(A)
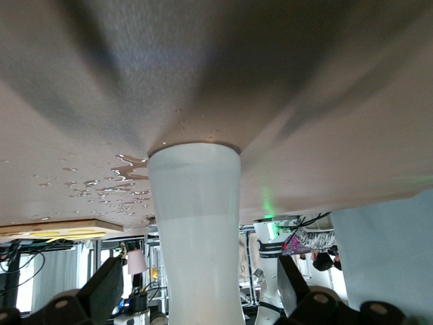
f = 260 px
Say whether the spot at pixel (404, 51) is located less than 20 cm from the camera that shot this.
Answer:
yep
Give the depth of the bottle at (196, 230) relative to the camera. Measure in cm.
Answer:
16.4 cm
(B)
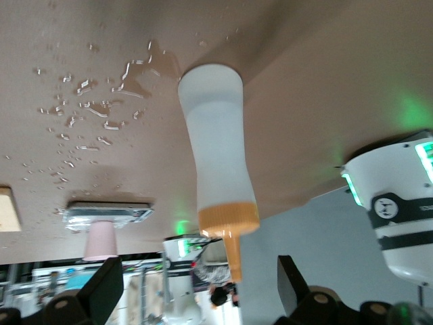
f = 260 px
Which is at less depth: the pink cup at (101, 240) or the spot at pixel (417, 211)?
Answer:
the spot at pixel (417, 211)
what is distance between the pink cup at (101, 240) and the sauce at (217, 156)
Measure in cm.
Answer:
52.4 cm
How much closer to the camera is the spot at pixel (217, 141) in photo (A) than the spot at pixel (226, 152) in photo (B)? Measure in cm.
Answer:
2.8 cm
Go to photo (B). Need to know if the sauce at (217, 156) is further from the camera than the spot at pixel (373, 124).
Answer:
nope
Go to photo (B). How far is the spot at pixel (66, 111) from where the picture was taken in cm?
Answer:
29.9 cm
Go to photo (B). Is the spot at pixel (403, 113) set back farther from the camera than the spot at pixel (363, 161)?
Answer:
nope
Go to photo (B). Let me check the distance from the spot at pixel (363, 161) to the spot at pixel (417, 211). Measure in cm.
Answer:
12.1 cm
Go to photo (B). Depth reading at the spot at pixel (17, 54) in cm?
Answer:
22.0 cm
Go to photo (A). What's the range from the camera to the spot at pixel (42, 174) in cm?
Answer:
21.0 cm
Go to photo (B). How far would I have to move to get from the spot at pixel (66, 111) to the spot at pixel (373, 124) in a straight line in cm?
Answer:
45.1 cm
